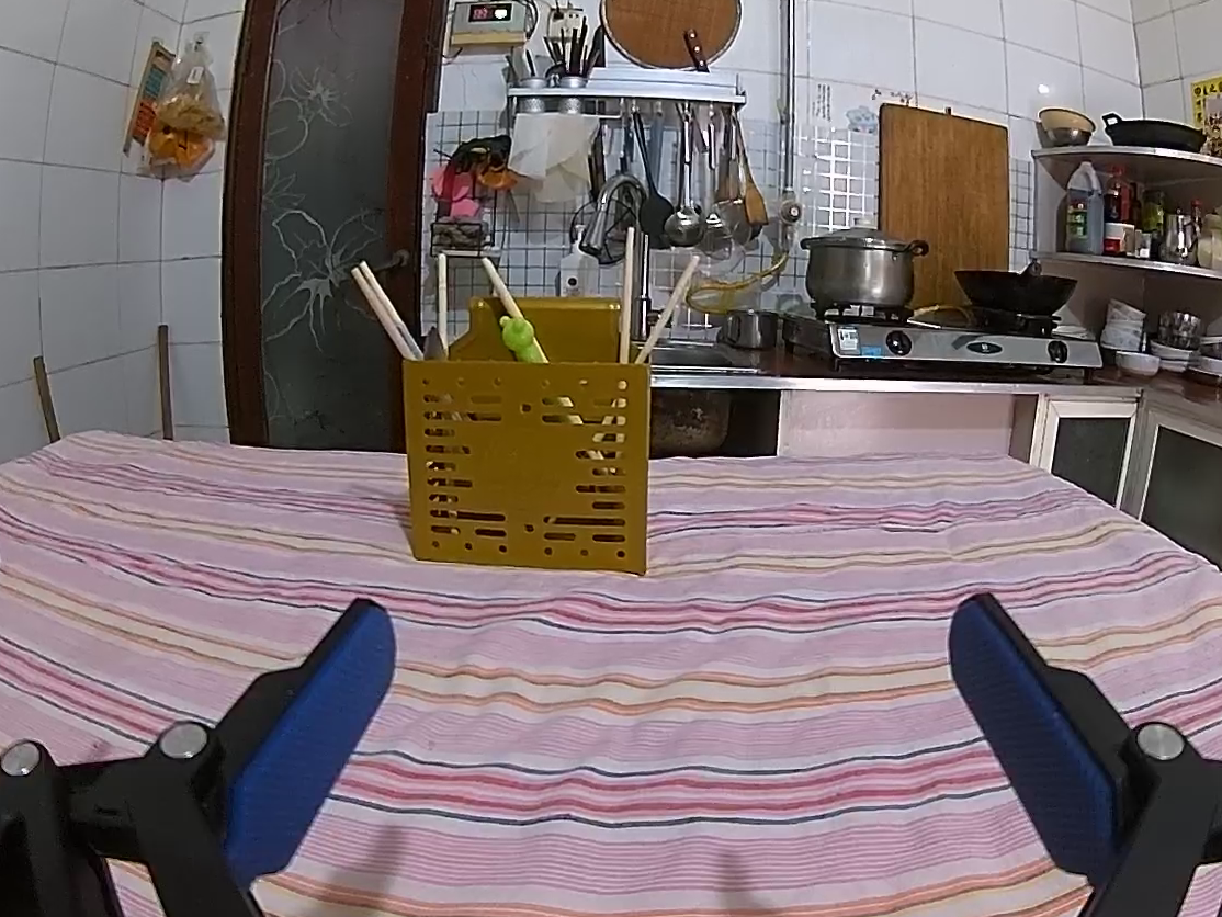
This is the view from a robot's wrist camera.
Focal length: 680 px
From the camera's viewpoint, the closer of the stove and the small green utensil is the small green utensil.
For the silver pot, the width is 0.23 m.
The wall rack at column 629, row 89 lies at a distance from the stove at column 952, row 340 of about 0.99 m.
